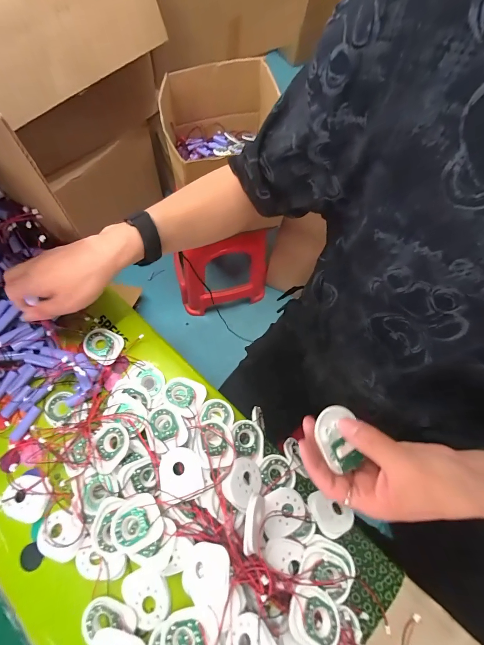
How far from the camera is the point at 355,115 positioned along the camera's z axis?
0.882 feet

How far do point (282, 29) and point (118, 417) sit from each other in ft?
5.925

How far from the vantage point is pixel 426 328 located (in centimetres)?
30.1

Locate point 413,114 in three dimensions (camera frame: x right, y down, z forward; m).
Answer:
(0.111, -0.138, 0.228)

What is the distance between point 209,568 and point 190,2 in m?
1.502

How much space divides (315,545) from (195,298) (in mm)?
1024

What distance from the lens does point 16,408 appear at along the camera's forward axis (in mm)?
355

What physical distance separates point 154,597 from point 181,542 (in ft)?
0.215

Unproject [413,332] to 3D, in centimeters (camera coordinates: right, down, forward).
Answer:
(16.3, 1.4, 31.6)

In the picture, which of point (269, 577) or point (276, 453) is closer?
point (269, 577)

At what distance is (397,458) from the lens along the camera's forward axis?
261 millimetres

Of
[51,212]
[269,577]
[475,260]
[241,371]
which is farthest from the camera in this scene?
[241,371]

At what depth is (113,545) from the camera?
29.2 centimetres

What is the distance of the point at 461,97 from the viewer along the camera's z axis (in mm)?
207

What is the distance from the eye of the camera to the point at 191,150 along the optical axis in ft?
3.058

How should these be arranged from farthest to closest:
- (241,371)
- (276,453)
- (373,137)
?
1. (241,371)
2. (276,453)
3. (373,137)

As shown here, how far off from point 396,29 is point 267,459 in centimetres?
40.3

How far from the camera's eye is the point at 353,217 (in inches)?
13.60

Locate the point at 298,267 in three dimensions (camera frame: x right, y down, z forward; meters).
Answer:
(0.189, -0.194, 1.151)

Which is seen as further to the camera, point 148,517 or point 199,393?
point 199,393

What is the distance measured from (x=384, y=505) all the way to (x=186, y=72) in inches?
39.81

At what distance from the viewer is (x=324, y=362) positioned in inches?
17.36

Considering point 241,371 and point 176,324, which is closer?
point 241,371
